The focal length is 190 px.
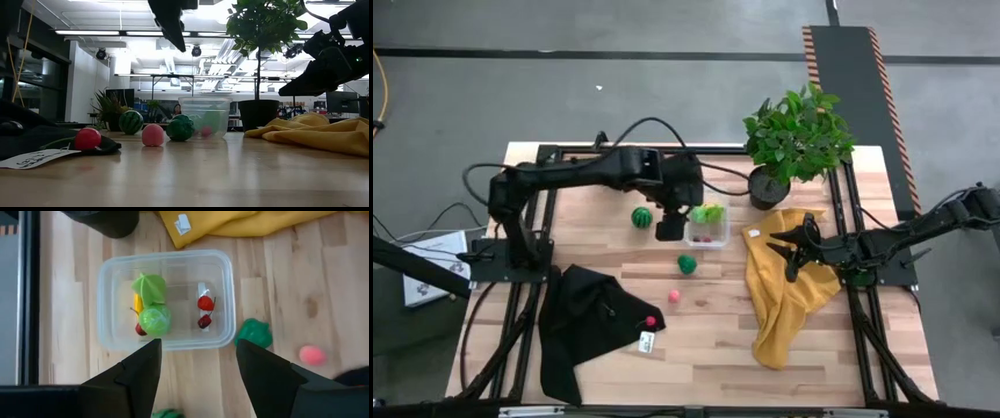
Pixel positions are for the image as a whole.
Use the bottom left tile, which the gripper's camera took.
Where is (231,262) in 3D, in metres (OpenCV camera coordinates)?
(0.079, -0.094, 0.322)

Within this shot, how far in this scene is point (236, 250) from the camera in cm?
32.3

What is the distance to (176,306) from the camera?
316 millimetres

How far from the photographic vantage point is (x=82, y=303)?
331mm

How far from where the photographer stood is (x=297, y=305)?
30.8 centimetres

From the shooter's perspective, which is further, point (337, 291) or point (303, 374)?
point (337, 291)

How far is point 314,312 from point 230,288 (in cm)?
17.3

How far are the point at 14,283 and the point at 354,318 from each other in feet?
2.022

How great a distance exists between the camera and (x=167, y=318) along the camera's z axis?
0.279 m

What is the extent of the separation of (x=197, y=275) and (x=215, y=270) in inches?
1.24

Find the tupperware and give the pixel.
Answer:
[224,291]

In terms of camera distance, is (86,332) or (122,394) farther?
(86,332)

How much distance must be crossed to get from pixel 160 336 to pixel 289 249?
266 millimetres

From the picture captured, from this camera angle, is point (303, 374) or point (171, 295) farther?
point (171, 295)

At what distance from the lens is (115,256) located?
33.6cm

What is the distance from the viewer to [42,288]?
0.342 metres

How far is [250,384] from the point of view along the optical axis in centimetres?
8.8

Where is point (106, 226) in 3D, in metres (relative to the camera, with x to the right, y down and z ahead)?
(-0.120, -0.136, 0.279)
